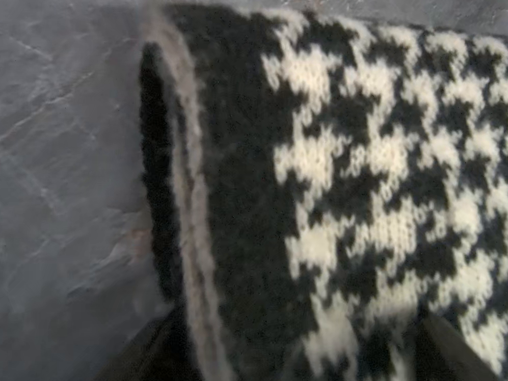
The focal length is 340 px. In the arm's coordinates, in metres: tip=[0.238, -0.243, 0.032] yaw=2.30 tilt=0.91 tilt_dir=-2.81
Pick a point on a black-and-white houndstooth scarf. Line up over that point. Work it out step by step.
Black-and-white houndstooth scarf: at (368, 163)
Going straight down, the gripper lands at: (287, 334)
Offset right in the picture ≈ 0.024 m
Offset up in the picture ≈ 0.046 m
Picture right, in the arm's axes = (cos(yaw), sin(yaw)) = (cos(2.30), sin(2.30)) = (-0.666, 0.746)
Picture up, in the arm's axes = (-sin(yaw), cos(yaw)) = (-0.746, -0.666)
Move = offset right · picture right + offset up · picture up = 0.024 · (-0.666, 0.746) + 0.046 · (-0.746, -0.666) = (-0.050, -0.013) m
Target = tip + move = (0.238, -0.243) + (-0.050, -0.013) = (0.188, -0.256) m
Distance to move = √((-0.050)² + (-0.013)²) = 0.052 m
Lined up before moving (within 0.02 m)? 0.052 ≥ 0.02, so no
